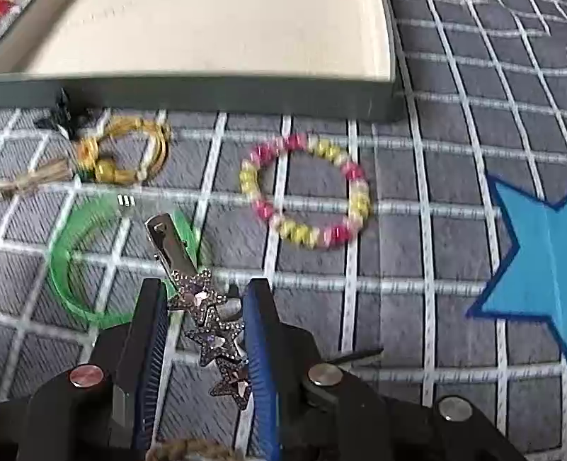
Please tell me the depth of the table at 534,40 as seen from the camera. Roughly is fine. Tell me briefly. Looks like 302 mm.
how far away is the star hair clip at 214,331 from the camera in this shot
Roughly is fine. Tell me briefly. The camera is 128 mm from the star hair clip at 214,331.
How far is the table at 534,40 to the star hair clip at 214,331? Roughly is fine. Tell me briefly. The distance is about 348 mm.
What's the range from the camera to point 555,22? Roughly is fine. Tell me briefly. The camera is 319 mm from point 555,22.
